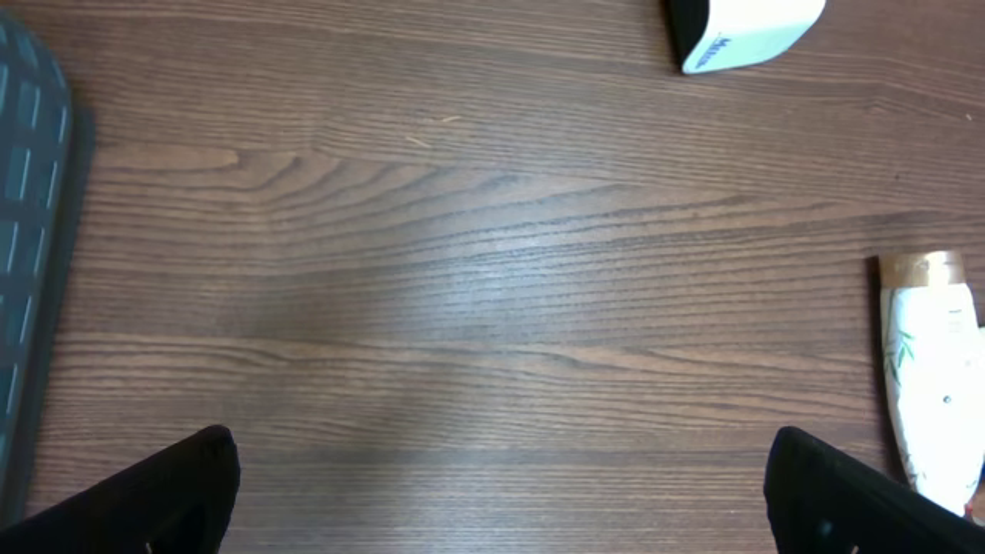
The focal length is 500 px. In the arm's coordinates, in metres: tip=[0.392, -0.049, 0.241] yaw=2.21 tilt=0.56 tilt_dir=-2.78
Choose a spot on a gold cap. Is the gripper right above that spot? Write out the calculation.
Gold cap: at (922, 270)
Where the gripper would land: (433, 357)
Error right in the picture ≈ 0.348 m
Error up in the picture ≈ 0.063 m
Picture right, in the arm's axes = (cos(yaw), sin(yaw)) = (cos(2.21), sin(2.21)) = (-0.597, 0.803)
Picture up, in the arm's axes = (-sin(yaw), cos(yaw)) = (-0.803, -0.597)
Move = error right × picture right + error up × picture up = 0.348 × (-0.597, 0.803) + 0.063 × (-0.803, -0.597) = (-0.258, 0.242) m
Goal = tip + move = (0.392, -0.049) + (-0.258, 0.242) = (0.134, 0.193) m
Length of the move = √((-0.258)² + 0.242²) = 0.354 m
Lined up (within 0.02 m)? 0.354 ≥ 0.02, so no
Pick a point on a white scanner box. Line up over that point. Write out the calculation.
White scanner box: at (745, 28)
Where the gripper would land: (433, 357)
Error right in the picture ≈ 0.201 m
Error up in the picture ≈ 0.220 m
Picture right, in the arm's axes = (cos(yaw), sin(yaw)) = (cos(2.21), sin(2.21)) = (-0.597, 0.803)
Picture up, in the arm's axes = (-sin(yaw), cos(yaw)) = (-0.803, -0.597)
Move = error right × picture right + error up × picture up = 0.201 × (-0.597, 0.803) + 0.220 × (-0.803, -0.597) = (-0.297, 0.030) m
Goal = tip + move = (0.392, -0.049) + (-0.297, 0.030) = (0.095, -0.019) m
Length of the move = √((-0.297)² + 0.030²) = 0.299 m
Already lined up (within 0.02 m)? 0.299 ≥ 0.02, so no
